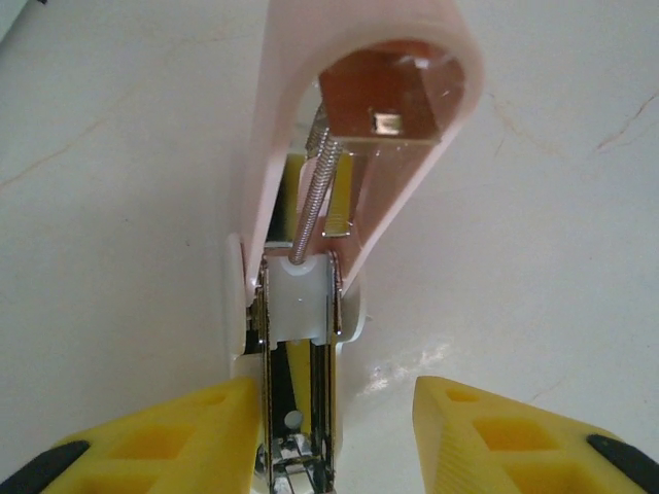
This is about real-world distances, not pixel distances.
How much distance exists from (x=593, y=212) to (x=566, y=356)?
50 millimetres

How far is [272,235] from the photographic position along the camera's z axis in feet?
0.263

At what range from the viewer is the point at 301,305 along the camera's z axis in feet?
0.277

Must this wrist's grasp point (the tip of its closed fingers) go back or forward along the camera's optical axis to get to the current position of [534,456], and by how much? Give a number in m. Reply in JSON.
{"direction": "back", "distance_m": 0.035}

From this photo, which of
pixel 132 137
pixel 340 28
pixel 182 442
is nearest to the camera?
pixel 340 28

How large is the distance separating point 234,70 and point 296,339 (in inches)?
2.58

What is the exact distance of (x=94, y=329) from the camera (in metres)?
0.091

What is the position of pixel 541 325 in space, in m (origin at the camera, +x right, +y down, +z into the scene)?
(0.069, 0.026, 0.131)

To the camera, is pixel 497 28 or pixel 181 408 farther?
pixel 497 28

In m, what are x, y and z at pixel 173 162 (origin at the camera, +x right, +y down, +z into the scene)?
(-0.037, -0.020, 0.095)

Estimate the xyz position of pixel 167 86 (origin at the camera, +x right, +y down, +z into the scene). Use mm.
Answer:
(-38, -37, 94)

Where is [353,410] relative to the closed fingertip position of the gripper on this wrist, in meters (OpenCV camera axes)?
(0.005, 0.011, 0.019)

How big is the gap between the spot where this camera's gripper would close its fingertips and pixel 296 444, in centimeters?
1.4

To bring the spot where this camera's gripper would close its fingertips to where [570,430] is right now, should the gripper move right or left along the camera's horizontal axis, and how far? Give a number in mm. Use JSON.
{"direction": "right", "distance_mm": 38}

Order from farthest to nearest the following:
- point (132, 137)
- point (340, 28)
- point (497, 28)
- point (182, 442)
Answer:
point (497, 28) > point (132, 137) > point (182, 442) > point (340, 28)

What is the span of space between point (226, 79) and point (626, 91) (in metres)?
0.134

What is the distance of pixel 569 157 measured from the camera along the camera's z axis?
0.131m

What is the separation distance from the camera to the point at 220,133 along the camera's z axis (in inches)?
3.85

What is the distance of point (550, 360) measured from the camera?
5.24 inches

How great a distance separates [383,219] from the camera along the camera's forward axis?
0.231 feet

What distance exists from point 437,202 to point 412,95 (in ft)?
0.220

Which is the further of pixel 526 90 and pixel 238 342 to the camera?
pixel 526 90

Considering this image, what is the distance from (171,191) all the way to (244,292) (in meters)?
0.033

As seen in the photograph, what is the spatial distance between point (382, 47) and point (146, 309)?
77 mm

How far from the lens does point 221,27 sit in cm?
9.7

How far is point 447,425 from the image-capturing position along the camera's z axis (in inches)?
2.71

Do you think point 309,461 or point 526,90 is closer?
point 309,461
